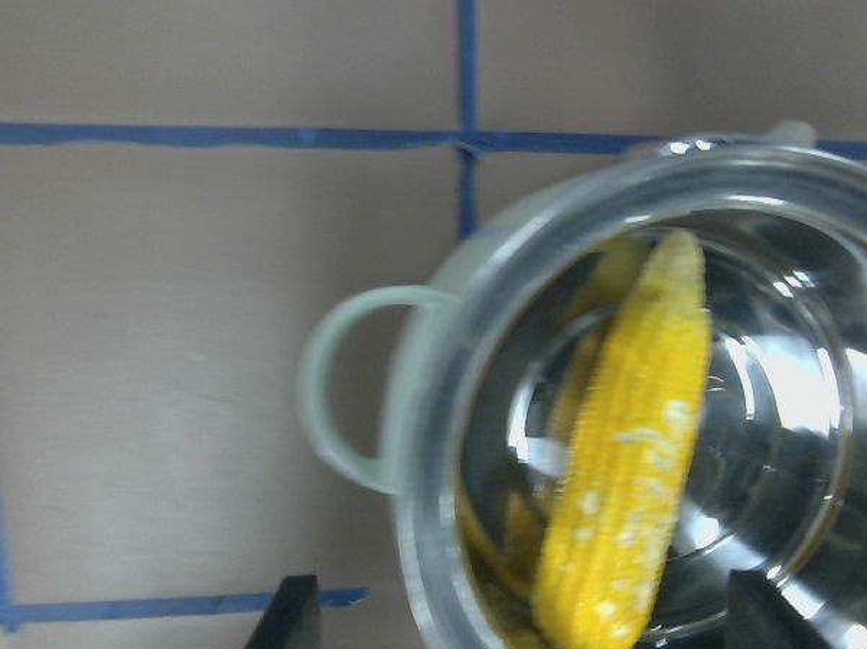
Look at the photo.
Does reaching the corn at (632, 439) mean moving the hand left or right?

right

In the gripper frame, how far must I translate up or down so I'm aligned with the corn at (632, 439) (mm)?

up: 10

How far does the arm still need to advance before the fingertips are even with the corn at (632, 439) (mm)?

106

